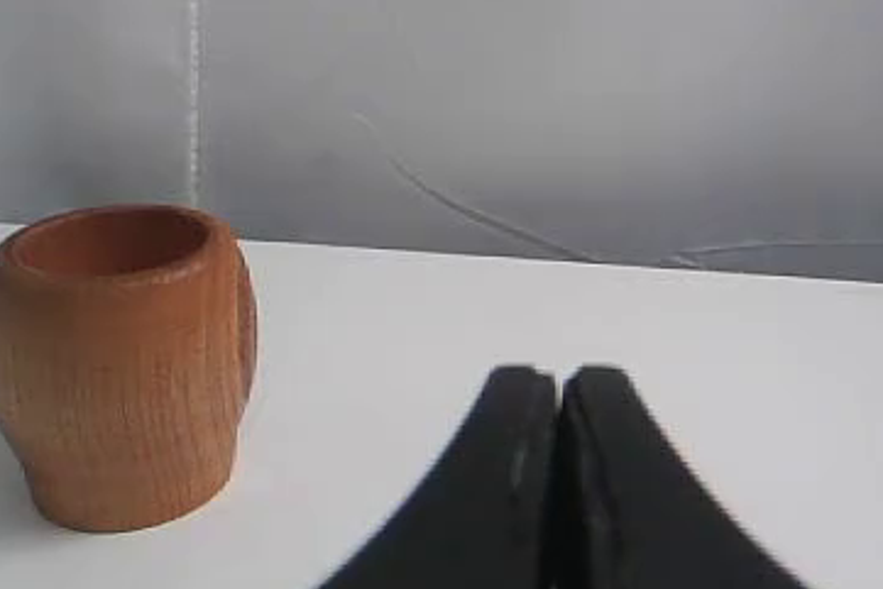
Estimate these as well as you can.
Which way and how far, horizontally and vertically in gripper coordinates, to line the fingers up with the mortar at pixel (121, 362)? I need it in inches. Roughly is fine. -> left: 6 in, down: 6 in
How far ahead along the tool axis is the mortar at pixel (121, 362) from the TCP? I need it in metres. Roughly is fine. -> 0.30 m
